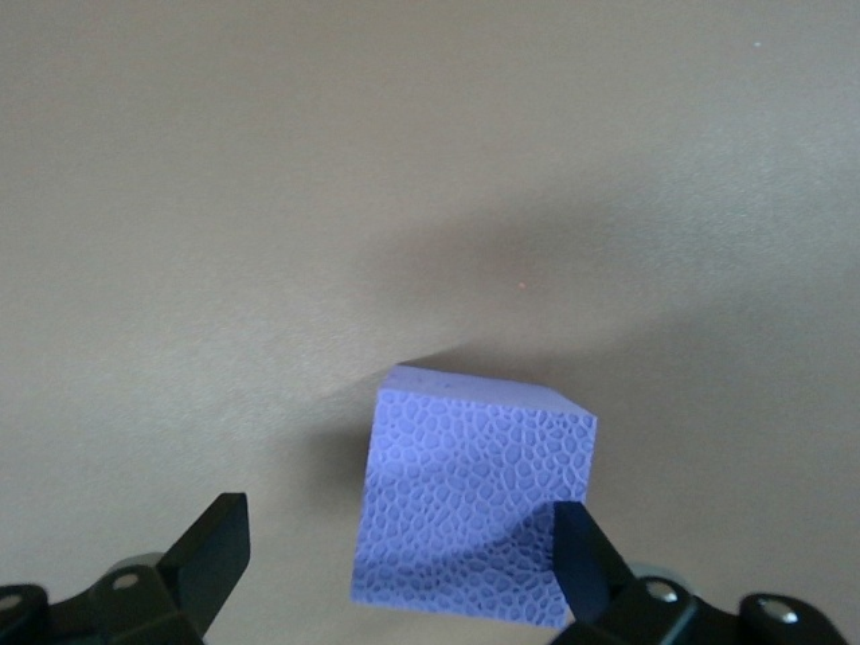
Operator: How far off is the purple block at (473, 457) from the hand's fingertips? Use m.
Robot: 0.042
